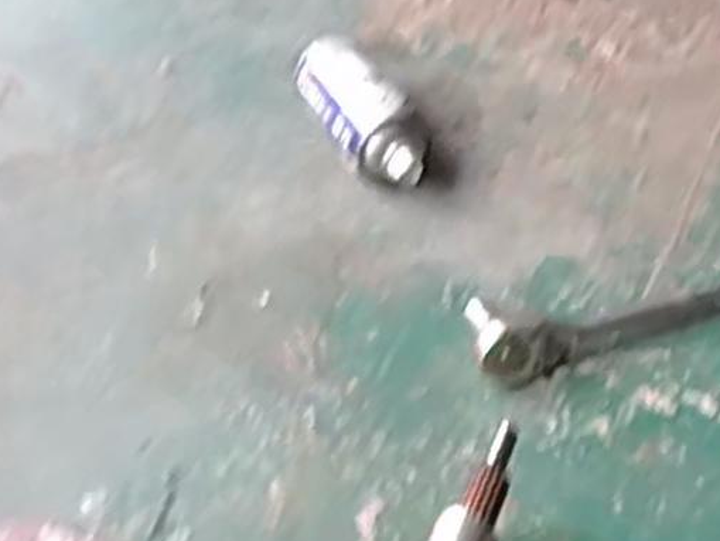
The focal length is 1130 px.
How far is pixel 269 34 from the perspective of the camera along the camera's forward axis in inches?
41.08

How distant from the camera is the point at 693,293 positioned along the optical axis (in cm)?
70.6

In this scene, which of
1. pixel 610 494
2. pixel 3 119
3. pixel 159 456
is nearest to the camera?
pixel 610 494

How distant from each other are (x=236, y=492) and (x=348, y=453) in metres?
0.068

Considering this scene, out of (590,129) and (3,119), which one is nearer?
(590,129)

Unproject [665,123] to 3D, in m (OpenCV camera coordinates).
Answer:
(0.240, -0.115, 0.867)

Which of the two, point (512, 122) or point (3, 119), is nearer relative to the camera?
point (512, 122)

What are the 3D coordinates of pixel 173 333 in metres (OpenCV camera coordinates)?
(-0.126, 0.042, 0.783)

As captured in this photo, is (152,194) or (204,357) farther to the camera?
(152,194)

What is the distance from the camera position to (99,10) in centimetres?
108.3

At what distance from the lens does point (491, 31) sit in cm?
102.0

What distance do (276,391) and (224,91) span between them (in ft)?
1.194

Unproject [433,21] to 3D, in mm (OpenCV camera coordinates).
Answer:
(67, -226, 1018)

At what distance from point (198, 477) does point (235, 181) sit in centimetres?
28.2

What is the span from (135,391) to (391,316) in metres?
0.172

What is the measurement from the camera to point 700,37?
0.949 meters

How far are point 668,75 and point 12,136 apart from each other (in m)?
0.551

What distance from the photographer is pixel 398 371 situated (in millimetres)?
721

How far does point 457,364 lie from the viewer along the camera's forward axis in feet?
2.349

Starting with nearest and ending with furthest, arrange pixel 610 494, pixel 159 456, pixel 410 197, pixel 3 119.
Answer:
pixel 610 494, pixel 159 456, pixel 410 197, pixel 3 119

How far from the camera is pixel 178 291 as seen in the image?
81.1cm

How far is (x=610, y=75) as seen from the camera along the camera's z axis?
934 millimetres

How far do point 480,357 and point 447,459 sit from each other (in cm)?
6.7
